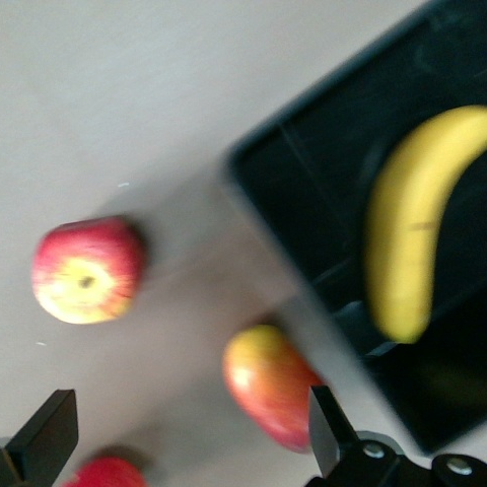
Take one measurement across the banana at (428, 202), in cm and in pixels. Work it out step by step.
Physical span: about 16.9 cm
Edge pixels: (370, 310), (482, 106)
Span in pixels = sqrt((482 - 370)^2 + (310 - 106)^2) = 233 px
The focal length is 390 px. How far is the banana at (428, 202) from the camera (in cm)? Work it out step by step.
Distance = focal length * physical span / span in pixels = 390 * 16.9 / 233 = 28.3 cm
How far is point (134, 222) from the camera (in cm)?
29.1
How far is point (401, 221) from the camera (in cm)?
27.3
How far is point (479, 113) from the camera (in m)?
0.266
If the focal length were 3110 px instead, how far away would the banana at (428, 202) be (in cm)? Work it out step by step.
Distance = focal length * physical span / span in pixels = 3110 * 16.9 / 233 = 225.6 cm
